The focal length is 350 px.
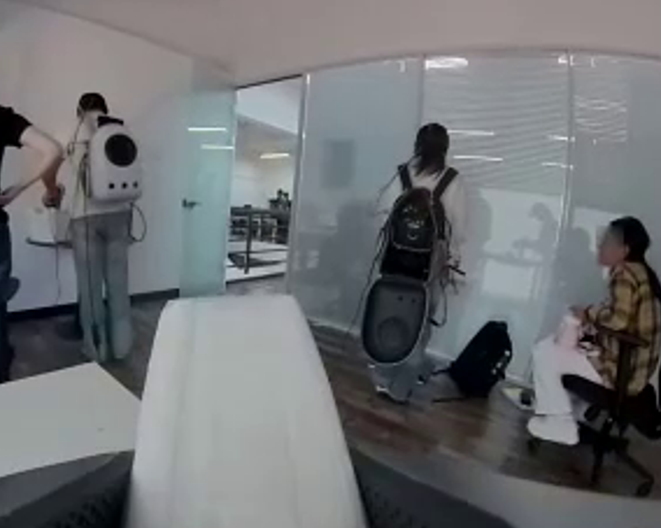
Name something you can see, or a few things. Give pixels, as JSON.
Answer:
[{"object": "packet", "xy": [238, 382]}]

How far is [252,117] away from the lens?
357.9 centimetres

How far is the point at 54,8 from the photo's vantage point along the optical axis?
6.049ft

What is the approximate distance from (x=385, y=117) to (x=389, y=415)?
7.509 feet

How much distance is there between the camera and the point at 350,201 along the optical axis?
3.11m

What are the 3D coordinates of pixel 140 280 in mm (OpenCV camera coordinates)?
(-1703, 142, 2859)

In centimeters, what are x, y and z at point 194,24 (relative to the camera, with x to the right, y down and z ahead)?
(-125.0, -247.2, 299.9)

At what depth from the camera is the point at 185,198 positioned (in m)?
3.15

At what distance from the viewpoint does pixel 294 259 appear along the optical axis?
345.2 centimetres

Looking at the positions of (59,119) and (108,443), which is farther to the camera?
(59,119)

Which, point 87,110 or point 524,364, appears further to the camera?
point 524,364

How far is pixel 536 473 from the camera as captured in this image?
151.2cm

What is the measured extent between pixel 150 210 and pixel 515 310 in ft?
10.07

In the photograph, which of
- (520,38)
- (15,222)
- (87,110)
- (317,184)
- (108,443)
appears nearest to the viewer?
(108,443)

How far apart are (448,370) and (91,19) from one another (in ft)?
12.94

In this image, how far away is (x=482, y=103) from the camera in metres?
2.54

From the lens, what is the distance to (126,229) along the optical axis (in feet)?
5.96

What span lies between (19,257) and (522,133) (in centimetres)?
385.5
